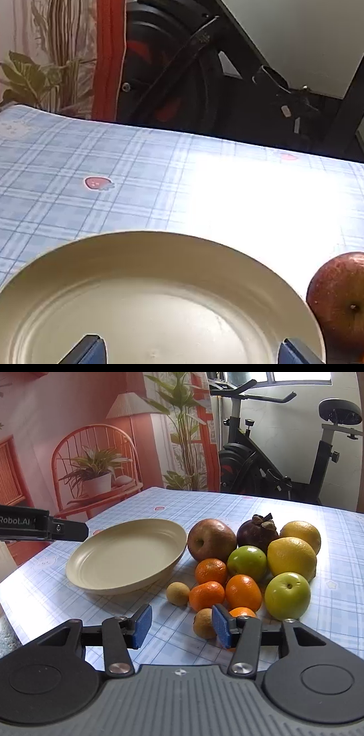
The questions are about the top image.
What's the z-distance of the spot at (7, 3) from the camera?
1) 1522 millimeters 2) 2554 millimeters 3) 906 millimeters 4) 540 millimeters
3) 906 millimeters
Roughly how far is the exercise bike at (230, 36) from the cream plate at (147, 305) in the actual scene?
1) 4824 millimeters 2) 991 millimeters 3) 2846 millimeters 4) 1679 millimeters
2) 991 millimeters
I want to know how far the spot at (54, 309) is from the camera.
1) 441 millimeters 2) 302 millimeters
2) 302 millimeters
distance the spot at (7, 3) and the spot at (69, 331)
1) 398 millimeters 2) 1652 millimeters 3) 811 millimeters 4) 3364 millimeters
3) 811 millimeters
